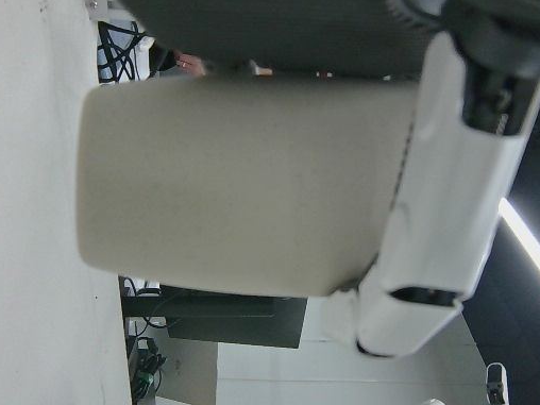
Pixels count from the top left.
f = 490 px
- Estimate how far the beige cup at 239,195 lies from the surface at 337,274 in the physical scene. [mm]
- 26 millimeters.
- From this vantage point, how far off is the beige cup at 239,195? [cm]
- 10.1 centimeters.
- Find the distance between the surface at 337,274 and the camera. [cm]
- 10.2 centimeters.
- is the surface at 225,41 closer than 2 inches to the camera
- No.
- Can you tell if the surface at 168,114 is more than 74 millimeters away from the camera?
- Yes.
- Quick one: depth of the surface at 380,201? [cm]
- 9.9 centimeters.
